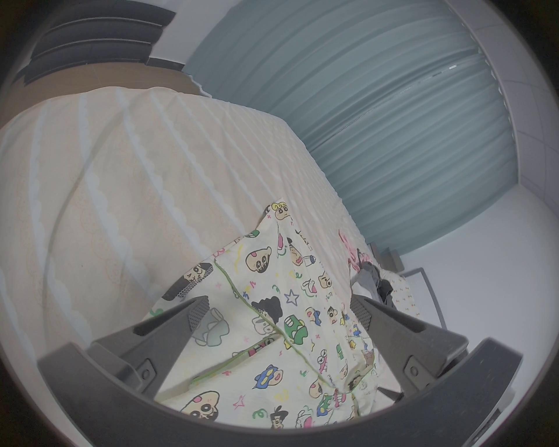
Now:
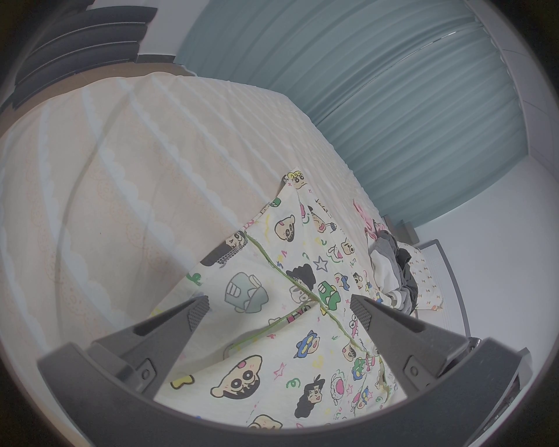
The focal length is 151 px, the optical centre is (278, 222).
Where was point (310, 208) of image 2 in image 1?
[289, 240]
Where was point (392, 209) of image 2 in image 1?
[379, 237]
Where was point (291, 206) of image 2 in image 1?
[269, 238]
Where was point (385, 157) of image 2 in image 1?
[375, 187]
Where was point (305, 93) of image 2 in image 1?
[303, 119]
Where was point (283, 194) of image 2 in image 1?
[262, 226]
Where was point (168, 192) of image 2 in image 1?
[148, 225]
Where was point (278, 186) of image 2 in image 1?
[259, 218]
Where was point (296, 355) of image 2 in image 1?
[255, 387]
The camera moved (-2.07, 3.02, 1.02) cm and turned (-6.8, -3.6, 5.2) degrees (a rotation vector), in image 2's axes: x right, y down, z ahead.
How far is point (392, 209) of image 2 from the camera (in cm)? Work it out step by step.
In image 1: (379, 237)
Lens distortion: too large to triangulate
Depth by eye: about 146.9 cm
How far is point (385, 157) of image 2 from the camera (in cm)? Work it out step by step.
In image 1: (375, 187)
Lens distortion: too large to triangulate
Depth by eye: about 114.3 cm
